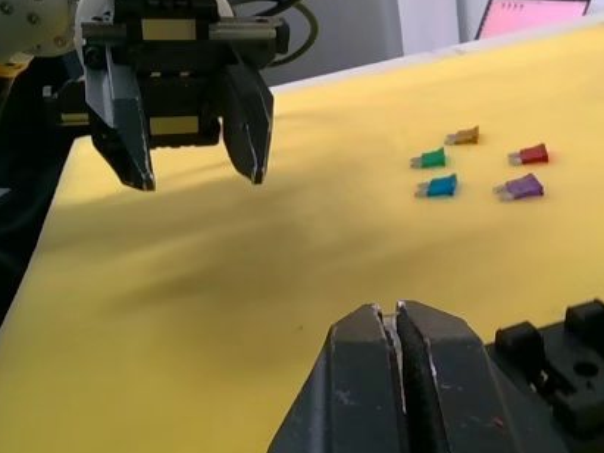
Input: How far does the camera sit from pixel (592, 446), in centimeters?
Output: 10.5 centimeters
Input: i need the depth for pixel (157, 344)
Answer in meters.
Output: 0.194 meters
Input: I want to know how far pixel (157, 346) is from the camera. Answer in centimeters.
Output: 19.3 centimeters
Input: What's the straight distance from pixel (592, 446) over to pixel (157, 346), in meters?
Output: 0.136 meters
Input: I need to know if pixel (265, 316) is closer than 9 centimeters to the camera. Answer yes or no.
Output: No
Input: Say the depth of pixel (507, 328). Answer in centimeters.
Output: 13.6 centimeters
